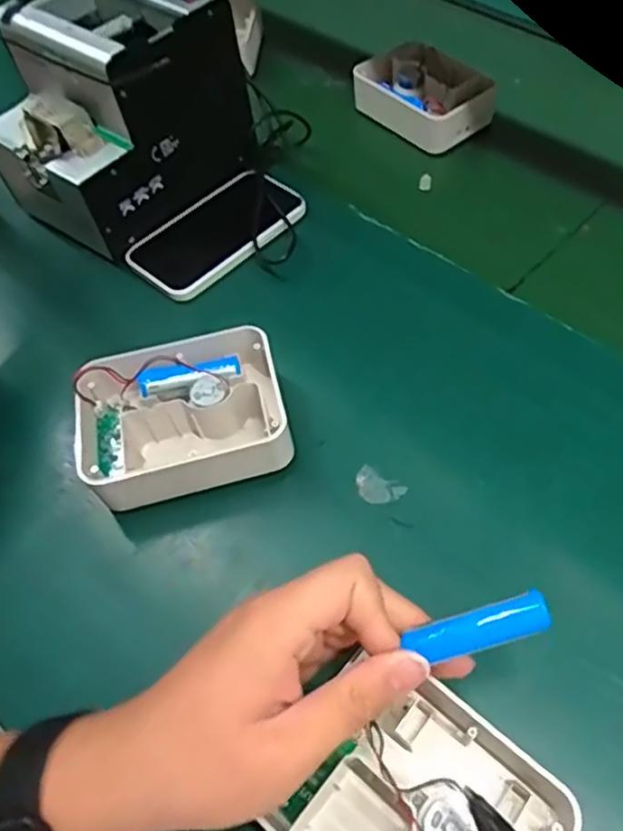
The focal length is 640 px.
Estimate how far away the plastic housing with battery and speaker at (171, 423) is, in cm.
42.5
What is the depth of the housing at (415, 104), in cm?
65.9
